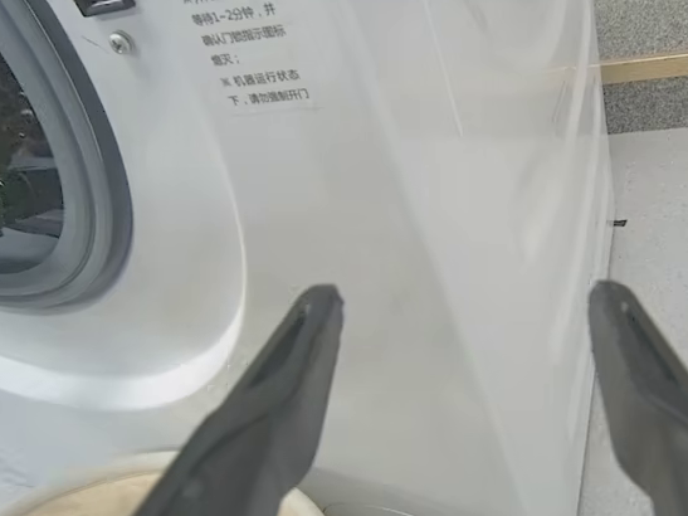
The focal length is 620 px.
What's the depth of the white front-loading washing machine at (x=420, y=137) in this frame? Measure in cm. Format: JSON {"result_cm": 21.1}
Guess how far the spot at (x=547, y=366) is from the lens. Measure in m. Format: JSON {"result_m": 0.387}
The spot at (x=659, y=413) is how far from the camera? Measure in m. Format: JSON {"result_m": 0.073}
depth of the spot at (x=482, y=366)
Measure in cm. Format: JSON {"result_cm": 27.1}
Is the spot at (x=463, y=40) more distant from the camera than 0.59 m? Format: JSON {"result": false}
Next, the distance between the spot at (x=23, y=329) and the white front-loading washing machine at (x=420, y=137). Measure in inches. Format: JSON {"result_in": 13.8}
